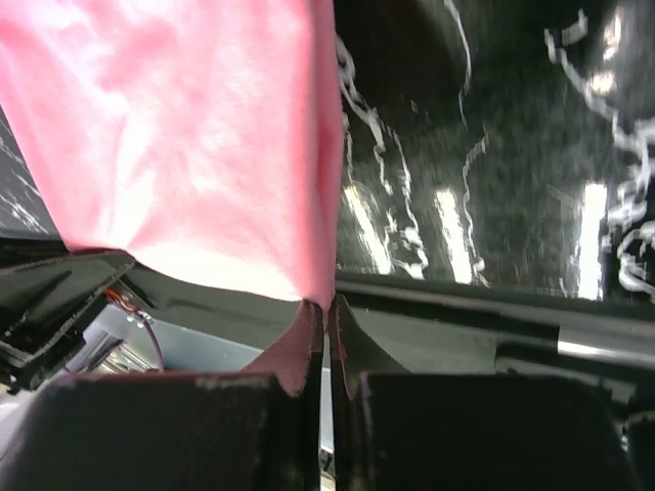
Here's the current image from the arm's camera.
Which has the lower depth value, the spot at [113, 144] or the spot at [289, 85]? The spot at [289, 85]
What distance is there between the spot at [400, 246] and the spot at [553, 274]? Approx. 73 millimeters
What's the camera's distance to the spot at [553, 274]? Approx. 182 millimeters
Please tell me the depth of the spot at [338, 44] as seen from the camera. Approx. 143 millimeters
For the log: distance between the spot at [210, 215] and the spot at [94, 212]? Approx. 86 millimeters
